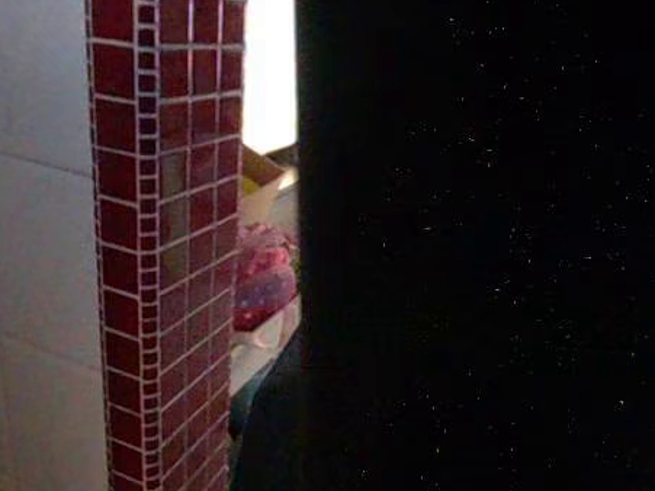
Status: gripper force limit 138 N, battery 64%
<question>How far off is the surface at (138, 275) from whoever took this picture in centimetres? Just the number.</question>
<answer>57.9</answer>
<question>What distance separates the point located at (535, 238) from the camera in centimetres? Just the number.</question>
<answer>5.2</answer>
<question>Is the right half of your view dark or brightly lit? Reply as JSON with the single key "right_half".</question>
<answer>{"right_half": "dark"}</answer>
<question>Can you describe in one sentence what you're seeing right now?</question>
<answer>A tiled corner stands beside a narrow gap with a bright patch and some cluttered items behind it, while a dark, speckled area fills the right side.</answer>
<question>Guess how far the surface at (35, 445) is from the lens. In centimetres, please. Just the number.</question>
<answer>78.5</answer>
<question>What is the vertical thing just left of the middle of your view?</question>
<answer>A red-tiled pillar or wall edge</answer>
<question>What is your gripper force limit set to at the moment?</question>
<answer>My gripper force limit is set to 138 N.</answer>
